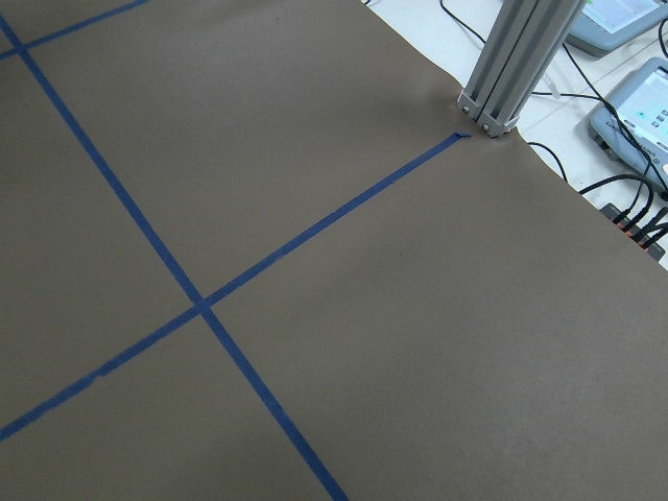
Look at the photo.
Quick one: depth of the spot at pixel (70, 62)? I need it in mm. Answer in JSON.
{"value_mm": 564}
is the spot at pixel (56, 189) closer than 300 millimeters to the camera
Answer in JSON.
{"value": false}
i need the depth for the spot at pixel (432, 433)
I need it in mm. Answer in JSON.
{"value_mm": 410}
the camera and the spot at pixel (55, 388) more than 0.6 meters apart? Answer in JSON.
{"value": false}
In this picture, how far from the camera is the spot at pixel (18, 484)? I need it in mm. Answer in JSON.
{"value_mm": 367}
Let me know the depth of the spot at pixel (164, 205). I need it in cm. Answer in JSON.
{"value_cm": 48.8}
